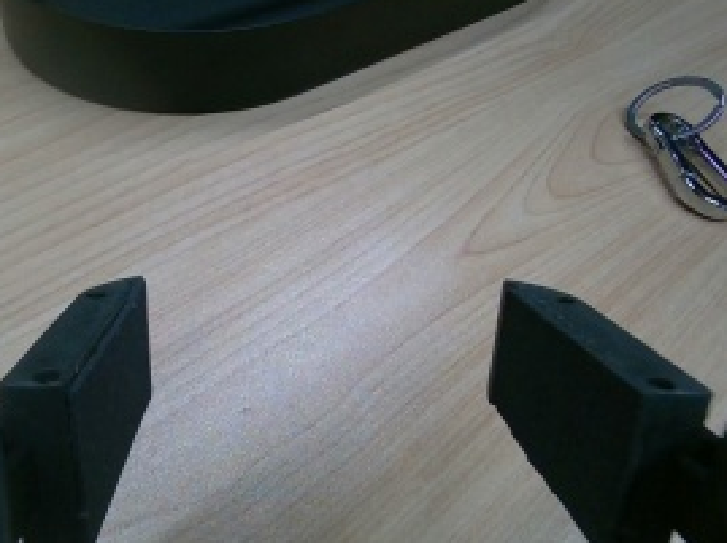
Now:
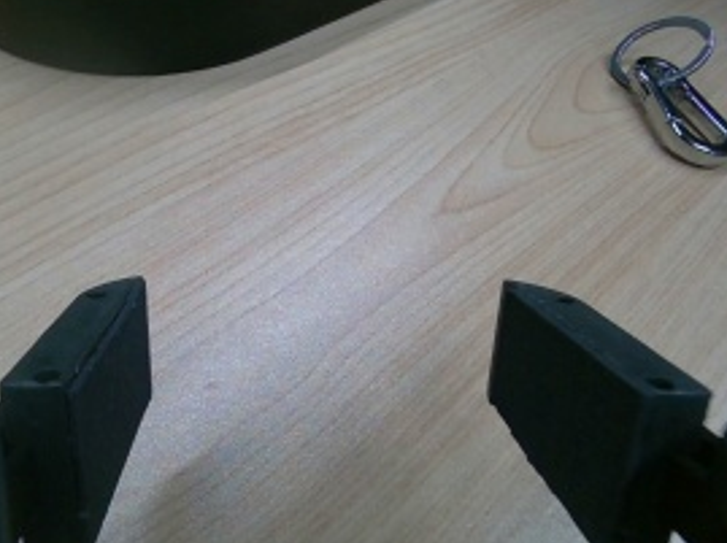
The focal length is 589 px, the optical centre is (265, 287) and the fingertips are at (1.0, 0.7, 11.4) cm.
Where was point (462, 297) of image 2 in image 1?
[483, 336]
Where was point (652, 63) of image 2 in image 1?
[666, 119]
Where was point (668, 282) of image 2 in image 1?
[681, 328]
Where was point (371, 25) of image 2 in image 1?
[398, 73]
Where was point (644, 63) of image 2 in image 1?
[658, 119]
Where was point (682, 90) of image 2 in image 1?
[694, 146]
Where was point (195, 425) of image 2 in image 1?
[231, 447]
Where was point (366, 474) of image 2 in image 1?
[392, 500]
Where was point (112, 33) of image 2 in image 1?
[156, 74]
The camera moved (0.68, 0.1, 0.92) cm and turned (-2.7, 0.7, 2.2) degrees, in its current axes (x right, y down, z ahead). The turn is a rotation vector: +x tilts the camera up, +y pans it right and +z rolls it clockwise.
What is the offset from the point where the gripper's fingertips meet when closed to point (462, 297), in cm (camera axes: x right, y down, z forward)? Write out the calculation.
Same point in image 1: (483, 336)
Lens distortion: small
Without the rotation = (483, 336) rotated by (2.7, -0.7, -2.2) degrees = (476, 300)
Parallax in x = 476 − 462 = 14 px
Pixels from centre = 476 − 265 = 211 px
Depth = (focal length × move right − pixels from centre × move ahead) ÷ parallax = (589 × 0.68 − 211 × 0.92) ÷ 14 = (400.52 − 194.12) ÷ 14 = 206.4 ÷ 14 = 14.7 cm
Right of the camera = (x − centre x) × depth ÷ focal length = (462 − 265) × 14.7 ÷ 589 = 4.9 cm
Down from the camera = (y − centre y) × depth ÷ focal length = (297 − 287) × 14.7 ÷ 589 = 0.2 cm
Offset = (right, down, depth) − fingertips = (4.9, 0.2, 14.7) − (1.0, 0.7, 11.4) = (3.9, -0.5, 3.3) cm
Between the fingers? no
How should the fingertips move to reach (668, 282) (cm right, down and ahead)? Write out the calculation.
Same point in image 1: (681, 328)
Lens distortion: small
Without the rotation = (681, 328) rotated by (2.7, -0.7, -2.2) degrees = (670, 284)
Parallax in x = 670 − 668 = 2 px, too small to triangulate
Depth by eye ≈ 15.4 cm
Right of the camera ≈ 10.7 cm
Down from the camera ≈ -0.1 cm
Offset = (right, down, depth) − fingertips = (10.7, -0.1, 15.4) − (1.0, 0.7, 11.4) = (9.7, -0.8, 4.0) cm
Between the fingers? no
